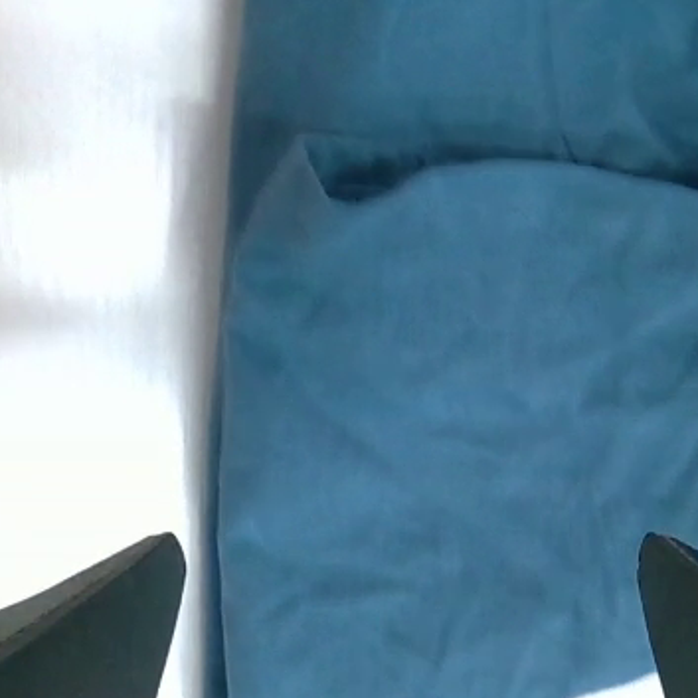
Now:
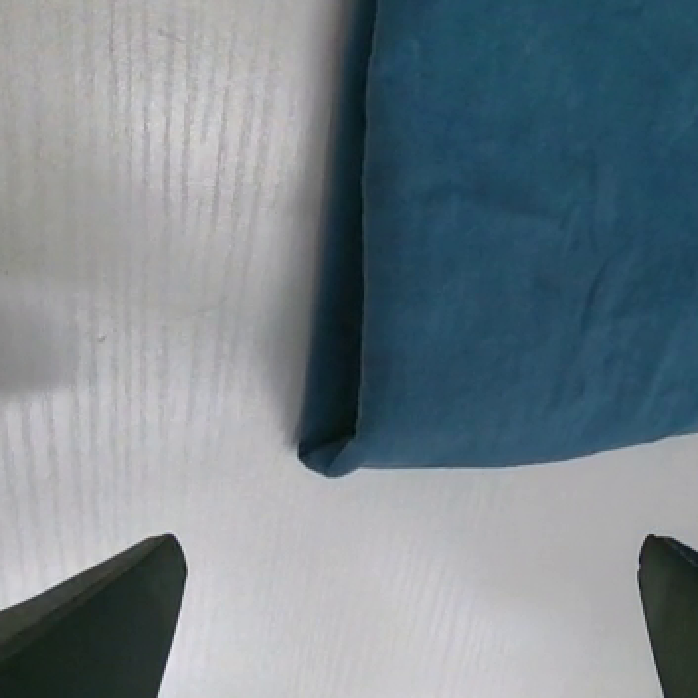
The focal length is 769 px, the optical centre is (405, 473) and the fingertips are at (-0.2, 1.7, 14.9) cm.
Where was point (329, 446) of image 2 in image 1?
out of view
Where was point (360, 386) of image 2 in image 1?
out of view
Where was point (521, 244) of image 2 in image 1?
[368, 616]
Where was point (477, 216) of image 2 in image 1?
[324, 609]
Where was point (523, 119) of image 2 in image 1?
[358, 526]
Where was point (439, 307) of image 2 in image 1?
[294, 685]
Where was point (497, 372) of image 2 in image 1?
out of view
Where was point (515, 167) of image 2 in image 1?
[356, 561]
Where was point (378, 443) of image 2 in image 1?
out of view
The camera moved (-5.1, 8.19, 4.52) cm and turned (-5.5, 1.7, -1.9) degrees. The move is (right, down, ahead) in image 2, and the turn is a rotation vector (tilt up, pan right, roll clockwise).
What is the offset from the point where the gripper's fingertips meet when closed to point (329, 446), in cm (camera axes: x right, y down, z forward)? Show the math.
Same point in image 1: out of view, so can't triangulate
Depth by eye ~ 20.6 cm
Right of the camera = (x - centre x) * depth / focal length = (329 - 405) * 20.6 / 769 = -2.0 cm
Down from the camera = (y - centre y) * depth / focal length = (446 - 473) * 20.6 / 769 = -0.7 cm
Offset = (right, down, depth) - fingertips = (-2.0, -0.7, 20.6) - (-0.2, 1.7, 14.9) = (-1.8, -2.4, 5.7) cm
If I closed now, would that point be between the fingertips? no
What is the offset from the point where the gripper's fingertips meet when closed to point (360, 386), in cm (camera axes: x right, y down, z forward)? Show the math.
Same point in image 1: out of view, so can't triangulate
Depth by eye ~ 19.1 cm
Right of the camera = (x - centre x) * depth / focal length = (360 - 405) * 19.1 / 769 = -1.1 cm
Down from the camera = (y - centre y) * depth / focal length = (386 - 473) * 19.1 / 769 = -2.2 cm
Offset = (right, down, depth) - fingertips = (-1.1, -2.2, 19.1) - (-0.2, 1.7, 14.9) = (-0.9, -3.9, 4.2) cm
If I closed now, would that point be between the fingertips? no
